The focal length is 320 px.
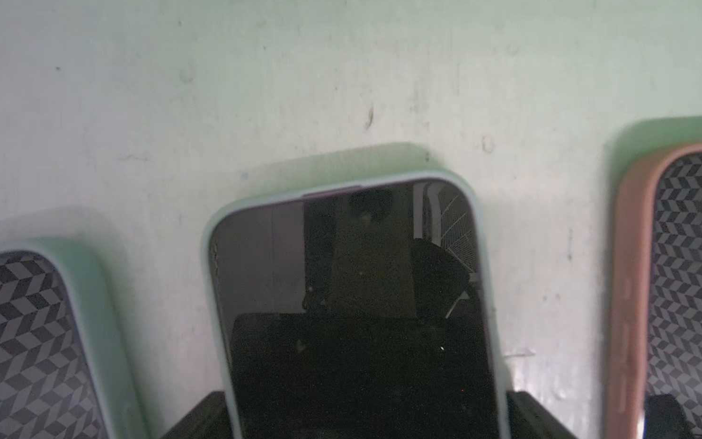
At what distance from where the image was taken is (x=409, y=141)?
0.292 feet

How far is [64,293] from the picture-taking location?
8.3 centimetres

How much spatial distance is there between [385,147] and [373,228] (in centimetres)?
2.2

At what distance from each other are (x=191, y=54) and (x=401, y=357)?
0.309 ft

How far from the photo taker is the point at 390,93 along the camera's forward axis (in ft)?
0.286

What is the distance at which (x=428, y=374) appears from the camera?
0.083 metres

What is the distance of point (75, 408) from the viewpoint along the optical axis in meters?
0.088

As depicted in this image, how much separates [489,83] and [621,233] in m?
0.055

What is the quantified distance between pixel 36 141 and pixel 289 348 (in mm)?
90

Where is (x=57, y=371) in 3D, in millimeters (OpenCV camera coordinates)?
(-82, 40, 86)

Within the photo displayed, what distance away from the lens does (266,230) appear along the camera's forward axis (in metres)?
0.082

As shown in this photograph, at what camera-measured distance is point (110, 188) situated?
87 millimetres

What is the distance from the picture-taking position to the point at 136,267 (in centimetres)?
9.0

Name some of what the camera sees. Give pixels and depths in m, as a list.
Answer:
- pale green case (351, 309): 0.082 m
- white bench (313, 62): 0.085 m

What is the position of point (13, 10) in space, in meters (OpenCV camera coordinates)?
(-0.093, -0.054, 0.079)
